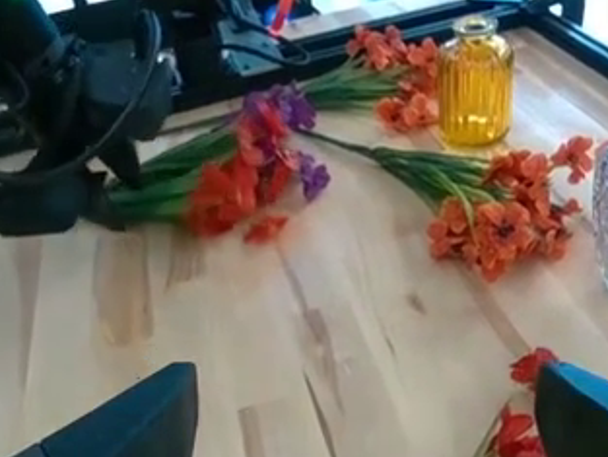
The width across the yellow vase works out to 6.0 cm.
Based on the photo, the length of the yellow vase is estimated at 10.2 cm.
